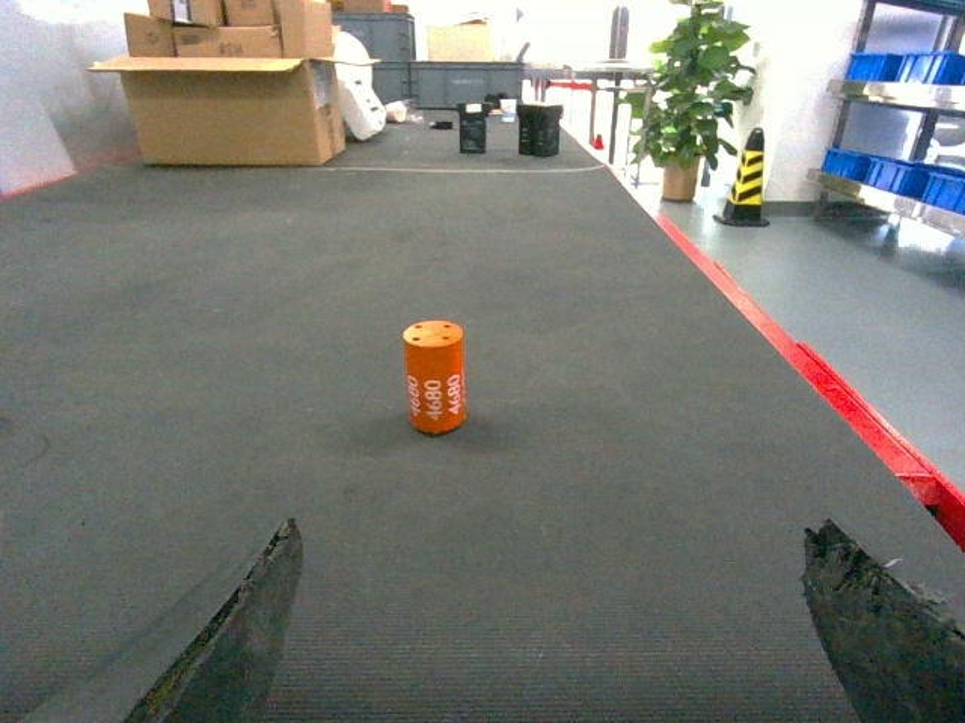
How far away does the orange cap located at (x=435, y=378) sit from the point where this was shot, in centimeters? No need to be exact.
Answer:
about 44 centimeters
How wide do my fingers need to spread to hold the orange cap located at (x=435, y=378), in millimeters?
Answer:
about 43 millimeters
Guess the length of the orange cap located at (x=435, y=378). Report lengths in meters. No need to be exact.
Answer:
about 0.09 meters
